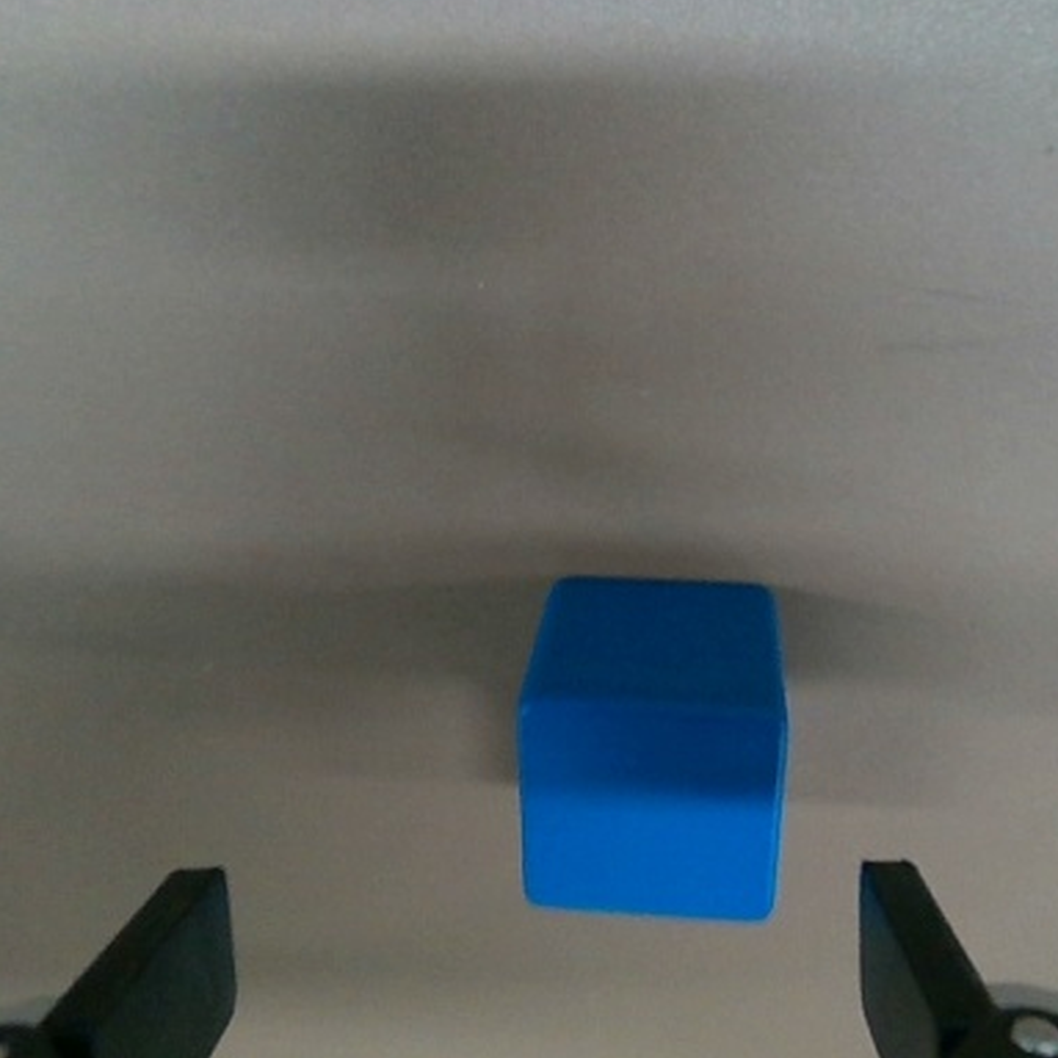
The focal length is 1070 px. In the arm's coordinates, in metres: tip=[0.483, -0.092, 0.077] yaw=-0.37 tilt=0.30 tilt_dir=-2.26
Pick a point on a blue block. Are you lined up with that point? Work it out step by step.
Blue block: at (650, 705)
Spot straight below the gripper: (575, 735)
Offset right in the picture ≈ 0.014 m
Offset up in the picture ≈ 0.006 m
Picture right, in the arm's axes = (cos(yaw), sin(yaw)) = (cos(-0.37), sin(-0.37)) = (0.932, -0.362)
Picture up, in the arm's axes = (-sin(yaw), cos(yaw)) = (0.362, 0.932)
Move = offset right × picture right + offset up × picture up = 0.014 × (0.932, -0.362) + 0.006 × (0.362, 0.932) = (0.015, 0.001) m
Target = tip + move = (0.483, -0.092) + (0.015, 0.001) = (0.498, -0.091) m
Length of the move = √(0.015² + 0.001²) = 0.015 m
Lined up (within 0.02 m)? 0.015 < 0.02, so yes
